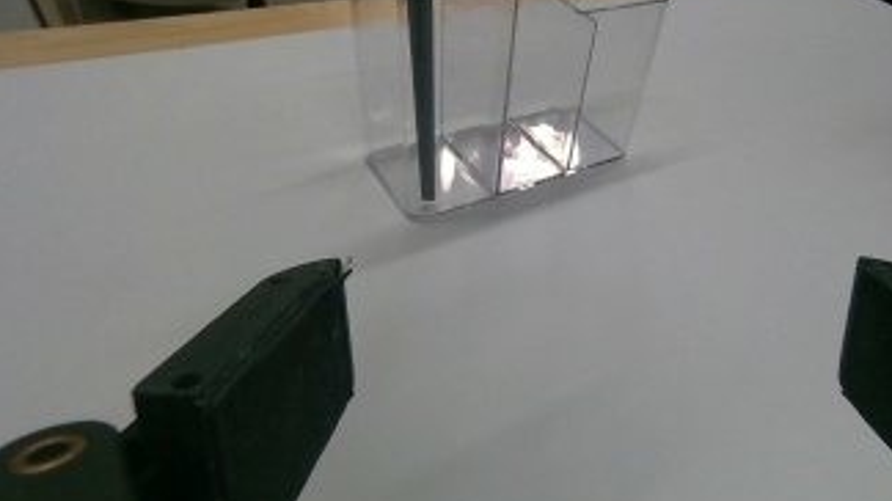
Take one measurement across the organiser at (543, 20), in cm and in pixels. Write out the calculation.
Actual size ≈ 13.3 cm
Opposite edges: (358, 78), (652, 55)
Size in the image = √((652 - 358)² + (78 - 55)²) = 295 px
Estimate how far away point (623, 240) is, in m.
0.274
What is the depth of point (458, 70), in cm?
22.3
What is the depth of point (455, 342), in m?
0.220
